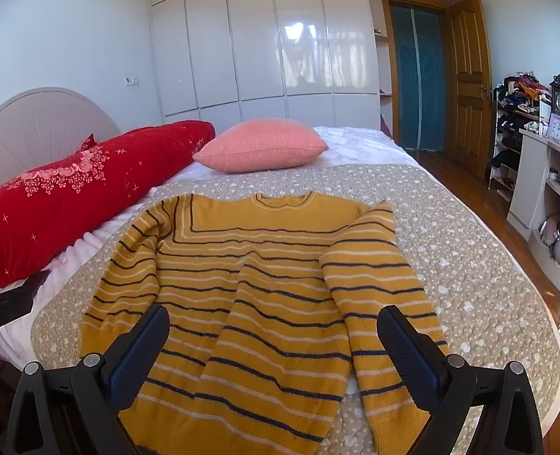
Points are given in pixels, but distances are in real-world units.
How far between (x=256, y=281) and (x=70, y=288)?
379 mm

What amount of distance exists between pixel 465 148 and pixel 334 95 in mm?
1666

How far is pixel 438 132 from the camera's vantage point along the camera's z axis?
2714 millimetres

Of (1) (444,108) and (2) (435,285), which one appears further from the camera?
(1) (444,108)

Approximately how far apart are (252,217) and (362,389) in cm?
38.8

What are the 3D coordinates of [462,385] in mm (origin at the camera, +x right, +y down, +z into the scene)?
(55, 46, 49)

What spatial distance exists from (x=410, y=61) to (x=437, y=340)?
11.030ft

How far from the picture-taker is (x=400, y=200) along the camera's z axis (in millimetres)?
525

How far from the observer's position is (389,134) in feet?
8.238

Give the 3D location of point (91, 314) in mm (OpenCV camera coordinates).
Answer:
(-274, 125, 273)

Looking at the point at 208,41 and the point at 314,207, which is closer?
the point at 314,207

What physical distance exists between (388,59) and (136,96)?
2586mm

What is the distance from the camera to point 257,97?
6.730 feet

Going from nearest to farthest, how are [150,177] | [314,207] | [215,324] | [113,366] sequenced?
[113,366], [215,324], [314,207], [150,177]

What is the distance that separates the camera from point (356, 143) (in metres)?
1.020

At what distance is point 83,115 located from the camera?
47.13 inches

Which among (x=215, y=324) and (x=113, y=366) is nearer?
(x=113, y=366)

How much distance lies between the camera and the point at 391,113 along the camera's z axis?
2.466 metres

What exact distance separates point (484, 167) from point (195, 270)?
8.954 feet

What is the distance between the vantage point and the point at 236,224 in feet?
1.638

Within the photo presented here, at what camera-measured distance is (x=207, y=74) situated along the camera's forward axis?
6.475 feet

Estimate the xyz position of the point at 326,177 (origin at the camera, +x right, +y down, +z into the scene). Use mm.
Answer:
(129, -139, 685)

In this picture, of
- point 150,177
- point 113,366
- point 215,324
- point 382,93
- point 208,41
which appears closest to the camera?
point 113,366
